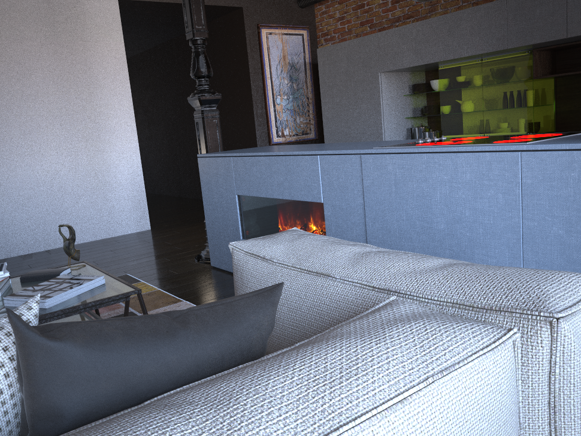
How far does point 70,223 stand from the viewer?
17.6ft

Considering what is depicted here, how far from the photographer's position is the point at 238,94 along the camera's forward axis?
6.76 m

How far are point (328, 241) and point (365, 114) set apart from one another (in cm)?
435

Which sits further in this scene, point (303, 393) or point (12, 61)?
point (12, 61)

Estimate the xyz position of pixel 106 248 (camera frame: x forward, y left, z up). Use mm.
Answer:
(5063, 1744, -287)

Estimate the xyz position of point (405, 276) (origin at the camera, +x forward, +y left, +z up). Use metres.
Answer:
(1.12, -0.24, -0.12)

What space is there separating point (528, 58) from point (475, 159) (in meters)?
2.98

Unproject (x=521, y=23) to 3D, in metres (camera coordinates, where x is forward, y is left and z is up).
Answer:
(4.09, -1.78, 1.50)

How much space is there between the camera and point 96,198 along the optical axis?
5.50 meters

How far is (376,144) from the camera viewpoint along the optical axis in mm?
2798

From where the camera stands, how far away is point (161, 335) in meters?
0.79

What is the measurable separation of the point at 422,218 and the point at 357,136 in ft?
11.9

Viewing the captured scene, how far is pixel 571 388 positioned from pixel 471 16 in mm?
4187

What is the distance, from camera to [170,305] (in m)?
3.13

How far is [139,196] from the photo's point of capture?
5771mm

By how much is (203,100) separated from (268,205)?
1217 mm

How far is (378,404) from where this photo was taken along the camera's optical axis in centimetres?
66

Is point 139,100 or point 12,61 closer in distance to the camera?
point 12,61

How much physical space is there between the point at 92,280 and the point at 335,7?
552 cm

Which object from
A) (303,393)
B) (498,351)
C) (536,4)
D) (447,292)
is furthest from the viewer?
(536,4)

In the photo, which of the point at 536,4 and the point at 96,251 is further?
the point at 96,251

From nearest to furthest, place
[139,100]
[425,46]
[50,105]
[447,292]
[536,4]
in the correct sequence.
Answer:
[447,292], [536,4], [425,46], [50,105], [139,100]

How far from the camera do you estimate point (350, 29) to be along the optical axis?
6.53 meters
